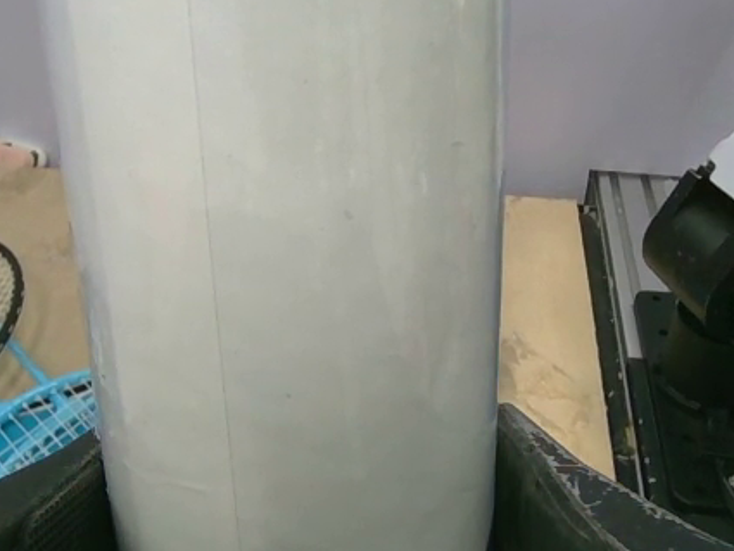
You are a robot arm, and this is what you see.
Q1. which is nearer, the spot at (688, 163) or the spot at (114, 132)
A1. spot at (114, 132)

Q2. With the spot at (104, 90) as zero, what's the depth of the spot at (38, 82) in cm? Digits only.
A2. 69.6

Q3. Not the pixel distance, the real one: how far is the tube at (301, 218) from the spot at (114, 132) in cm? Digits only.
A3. 2.1

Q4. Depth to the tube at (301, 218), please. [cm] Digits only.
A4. 7.6

